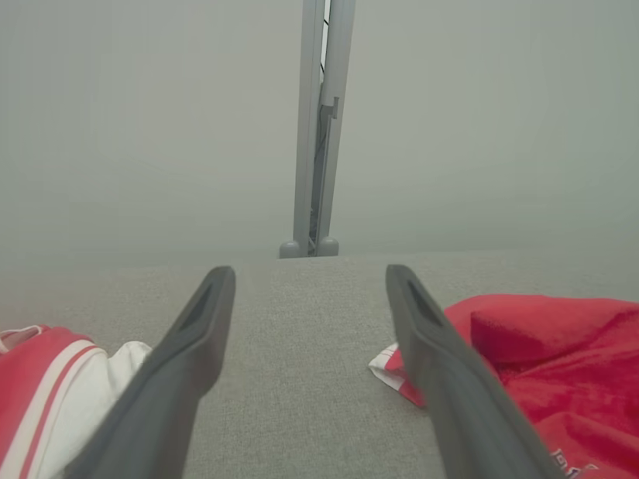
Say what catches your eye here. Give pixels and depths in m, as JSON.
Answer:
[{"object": "garment", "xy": [603, 388], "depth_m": 0.243}]

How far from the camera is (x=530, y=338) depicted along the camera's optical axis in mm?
240

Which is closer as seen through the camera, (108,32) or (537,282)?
(537,282)

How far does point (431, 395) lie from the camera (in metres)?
0.076

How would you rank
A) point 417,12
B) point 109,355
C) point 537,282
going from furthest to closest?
point 417,12
point 537,282
point 109,355

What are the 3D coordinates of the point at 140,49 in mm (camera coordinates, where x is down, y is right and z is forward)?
(-271, -254, 536)

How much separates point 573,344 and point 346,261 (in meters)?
0.242

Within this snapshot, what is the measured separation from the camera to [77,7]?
498 mm

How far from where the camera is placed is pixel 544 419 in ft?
0.739

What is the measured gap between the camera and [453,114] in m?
0.673

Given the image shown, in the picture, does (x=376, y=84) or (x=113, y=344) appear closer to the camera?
(x=113, y=344)

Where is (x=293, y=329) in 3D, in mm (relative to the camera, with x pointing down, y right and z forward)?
(76, -22, 318)

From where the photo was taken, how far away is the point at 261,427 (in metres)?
0.233

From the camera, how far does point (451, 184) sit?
74.1 centimetres

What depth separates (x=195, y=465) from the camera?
208mm

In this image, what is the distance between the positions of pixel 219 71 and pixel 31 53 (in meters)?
0.257

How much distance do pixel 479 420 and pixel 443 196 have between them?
73.2cm

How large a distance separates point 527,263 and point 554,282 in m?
0.049
